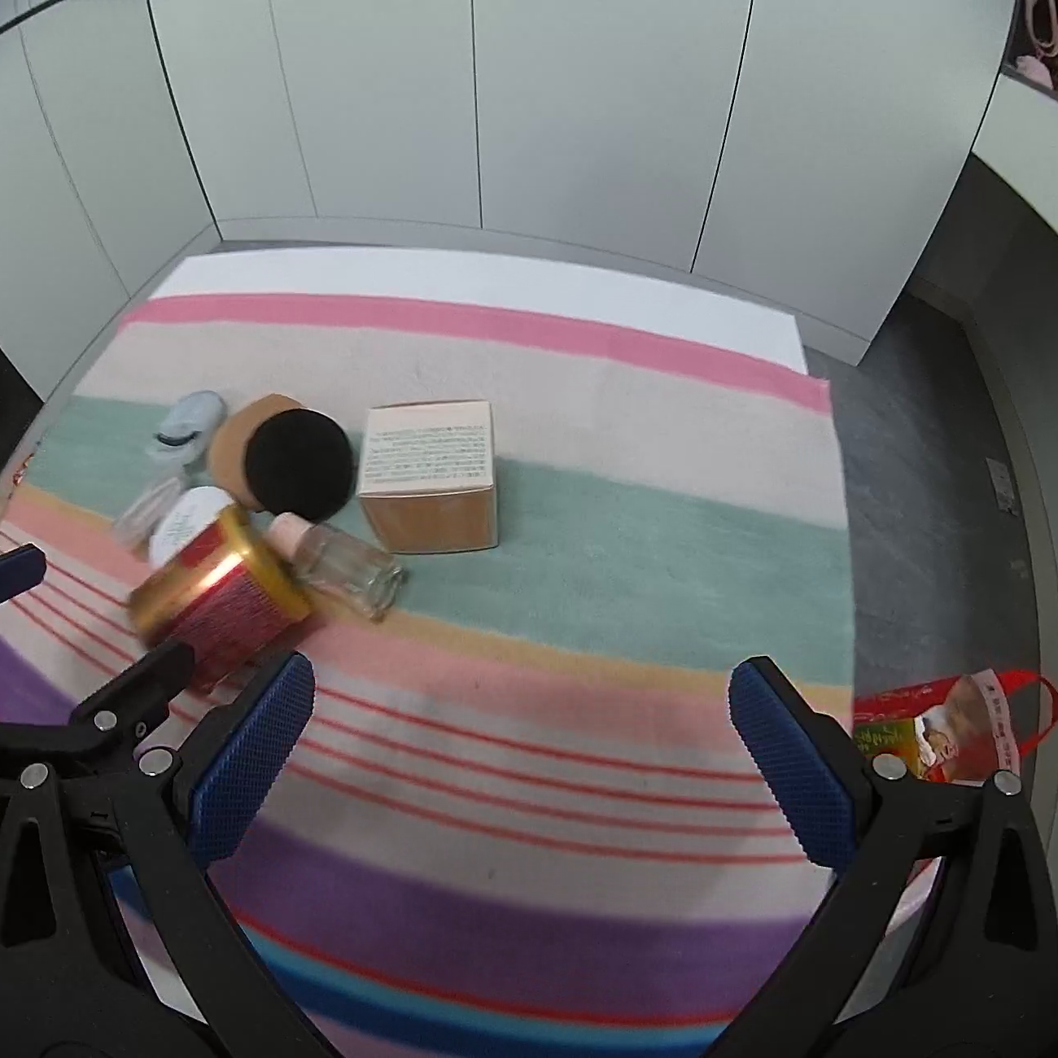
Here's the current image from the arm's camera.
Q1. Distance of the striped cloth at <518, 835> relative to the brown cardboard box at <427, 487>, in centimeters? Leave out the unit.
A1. 13.9

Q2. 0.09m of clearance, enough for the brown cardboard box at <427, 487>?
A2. Yep.

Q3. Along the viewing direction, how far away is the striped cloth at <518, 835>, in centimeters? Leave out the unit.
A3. 16.4

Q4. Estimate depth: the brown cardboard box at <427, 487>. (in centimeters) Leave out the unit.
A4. 18.0

